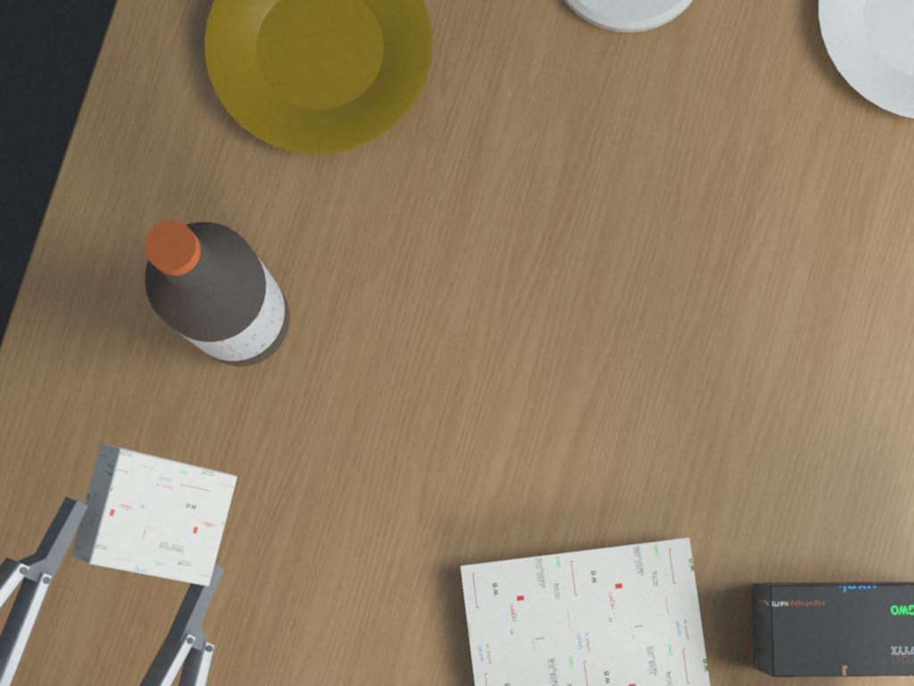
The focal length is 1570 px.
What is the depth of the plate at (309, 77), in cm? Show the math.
Actual span ≈ 16.9 cm
Edge pixels: (210, 77), (426, 77)
Span in the image = 426 − 210 = 216 px
Depth = focal length × actual span ÷ span in the image = 1570 × 16.9 ÷ 216 = 122.8 cm
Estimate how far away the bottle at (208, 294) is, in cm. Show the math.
Actual span ≈ 7.2 cm
Edge pixels: (174, 329), (252, 251)
Span in the image = √((252 − 174)² + (329 − 251)²) = 110 px
Depth = focal length × actual span ÷ span in the image = 1570 × 7.2 ÷ 110 = 102.8 cm
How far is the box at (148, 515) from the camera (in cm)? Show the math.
Actual span ≈ 8.5 cm
Edge pixels: (86, 501), (221, 533)
Span in the image = √((221 − 86)² + (533 − 501)²) = 139 px
Depth = focal length × actual span ÷ span in the image = 1570 × 8.5 ÷ 139 = 96.0 cm
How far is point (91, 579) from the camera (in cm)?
119.8
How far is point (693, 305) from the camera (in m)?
1.223
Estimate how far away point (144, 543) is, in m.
0.935
